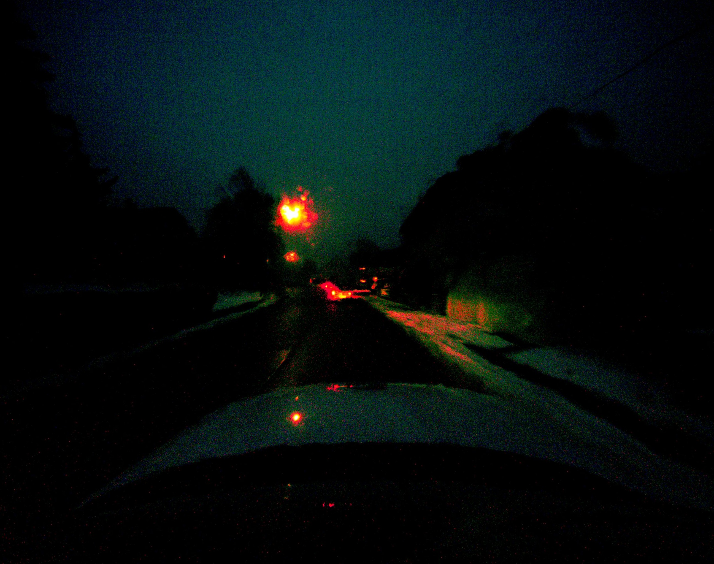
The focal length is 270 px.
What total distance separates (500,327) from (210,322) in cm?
935

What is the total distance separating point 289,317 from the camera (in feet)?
39.1

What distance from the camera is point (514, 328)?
701 centimetres

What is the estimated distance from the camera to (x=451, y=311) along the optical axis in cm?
1118

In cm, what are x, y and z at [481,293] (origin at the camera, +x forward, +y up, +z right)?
(863, -44, 385)

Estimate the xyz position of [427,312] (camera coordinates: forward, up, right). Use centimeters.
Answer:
(1246, -147, 304)

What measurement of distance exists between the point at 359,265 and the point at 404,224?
37094 mm

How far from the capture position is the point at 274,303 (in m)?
18.7

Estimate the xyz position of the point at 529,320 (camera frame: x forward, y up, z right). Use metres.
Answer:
(6.48, -0.95, 4.07)

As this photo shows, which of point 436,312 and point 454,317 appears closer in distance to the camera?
point 454,317

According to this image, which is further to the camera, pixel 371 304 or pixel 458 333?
pixel 371 304

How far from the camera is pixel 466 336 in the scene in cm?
720

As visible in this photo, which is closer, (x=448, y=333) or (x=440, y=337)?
(x=440, y=337)

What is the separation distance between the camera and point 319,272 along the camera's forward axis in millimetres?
73090

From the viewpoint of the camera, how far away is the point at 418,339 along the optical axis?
6.91 metres

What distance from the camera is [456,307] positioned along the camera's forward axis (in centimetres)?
1070

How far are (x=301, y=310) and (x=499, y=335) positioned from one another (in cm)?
1028

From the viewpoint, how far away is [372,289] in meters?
29.7

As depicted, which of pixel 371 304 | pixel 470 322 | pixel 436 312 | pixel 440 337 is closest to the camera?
pixel 440 337

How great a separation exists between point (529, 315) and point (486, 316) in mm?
1956

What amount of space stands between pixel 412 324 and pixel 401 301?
8.63m

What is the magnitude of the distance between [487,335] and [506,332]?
0.72m

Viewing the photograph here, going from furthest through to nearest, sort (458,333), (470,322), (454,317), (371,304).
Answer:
(371,304)
(454,317)
(470,322)
(458,333)
